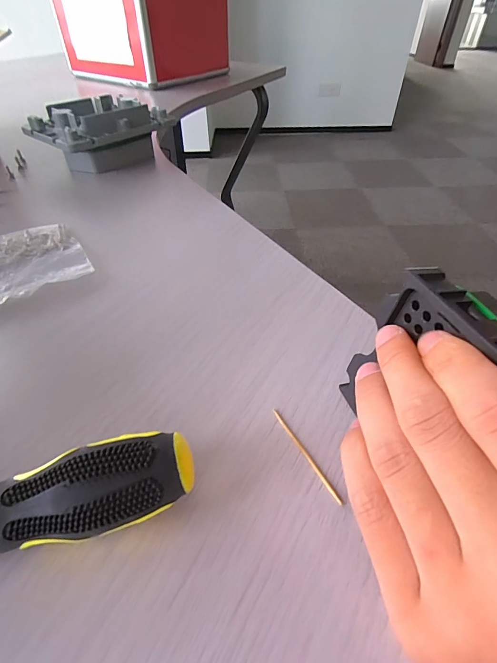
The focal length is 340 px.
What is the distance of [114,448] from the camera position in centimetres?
12.7

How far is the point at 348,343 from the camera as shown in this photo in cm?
21.4

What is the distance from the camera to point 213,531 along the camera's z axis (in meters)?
0.139

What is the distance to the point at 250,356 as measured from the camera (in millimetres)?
207

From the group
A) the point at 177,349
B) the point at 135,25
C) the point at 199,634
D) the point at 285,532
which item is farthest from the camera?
the point at 135,25

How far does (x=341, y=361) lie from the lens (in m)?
0.203

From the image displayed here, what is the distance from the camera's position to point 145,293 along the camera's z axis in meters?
0.249

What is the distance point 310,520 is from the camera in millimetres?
141

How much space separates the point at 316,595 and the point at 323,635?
0.43 inches

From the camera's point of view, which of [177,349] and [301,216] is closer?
[177,349]

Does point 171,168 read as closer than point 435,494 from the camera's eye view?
No

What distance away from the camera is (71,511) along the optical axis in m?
0.117

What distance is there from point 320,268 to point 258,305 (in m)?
1.299

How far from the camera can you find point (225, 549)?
0.134 m

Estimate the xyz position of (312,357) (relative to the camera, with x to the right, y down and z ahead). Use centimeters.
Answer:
(3.9, 1.6, 20.7)

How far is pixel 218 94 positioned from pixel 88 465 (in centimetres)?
88.9

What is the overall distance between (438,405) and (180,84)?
0.923m

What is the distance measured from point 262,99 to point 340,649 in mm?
1233

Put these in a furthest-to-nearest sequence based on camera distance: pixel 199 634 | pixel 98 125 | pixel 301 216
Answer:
pixel 301 216 > pixel 98 125 > pixel 199 634

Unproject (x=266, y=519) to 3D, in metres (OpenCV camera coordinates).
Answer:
(0.008, 0.079, 0.142)

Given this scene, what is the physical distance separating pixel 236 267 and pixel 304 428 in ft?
0.480

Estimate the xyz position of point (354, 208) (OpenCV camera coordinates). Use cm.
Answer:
(58.4, -67.8, 185.8)

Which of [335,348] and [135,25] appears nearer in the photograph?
[335,348]
